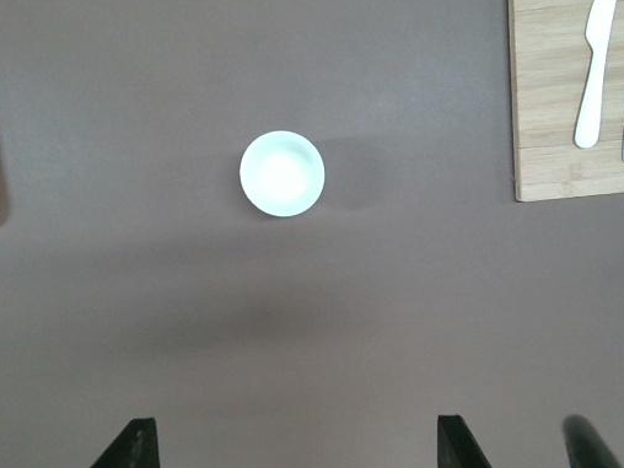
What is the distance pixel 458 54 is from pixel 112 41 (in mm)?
355

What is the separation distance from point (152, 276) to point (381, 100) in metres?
0.31

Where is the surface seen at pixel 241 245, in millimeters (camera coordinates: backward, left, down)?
(-523, 77, 12)

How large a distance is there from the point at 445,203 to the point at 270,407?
0.31 meters

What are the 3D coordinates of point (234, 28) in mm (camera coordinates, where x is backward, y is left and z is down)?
(-491, 79, -208)

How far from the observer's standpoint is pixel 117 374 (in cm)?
55.5

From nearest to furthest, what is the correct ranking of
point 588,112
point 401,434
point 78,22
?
point 588,112, point 78,22, point 401,434

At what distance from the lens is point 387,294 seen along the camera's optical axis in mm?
522

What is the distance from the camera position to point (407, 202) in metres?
0.51

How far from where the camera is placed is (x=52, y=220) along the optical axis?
20.92 inches

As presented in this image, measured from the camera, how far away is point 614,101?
466mm

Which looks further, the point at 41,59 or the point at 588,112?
the point at 41,59

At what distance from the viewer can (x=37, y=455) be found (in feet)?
1.89

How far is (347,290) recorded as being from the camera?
52.4cm

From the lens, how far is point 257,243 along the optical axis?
1.713ft

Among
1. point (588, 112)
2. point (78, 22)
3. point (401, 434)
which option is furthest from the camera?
point (401, 434)

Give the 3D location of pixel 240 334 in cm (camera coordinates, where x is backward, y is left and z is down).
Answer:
(-53.9, 8.1, 11.5)

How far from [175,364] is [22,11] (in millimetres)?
405

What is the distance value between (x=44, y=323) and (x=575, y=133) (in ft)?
2.01

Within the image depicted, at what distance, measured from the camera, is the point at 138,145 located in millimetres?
514

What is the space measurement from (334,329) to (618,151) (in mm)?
350

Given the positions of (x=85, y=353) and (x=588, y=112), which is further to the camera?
(x=85, y=353)
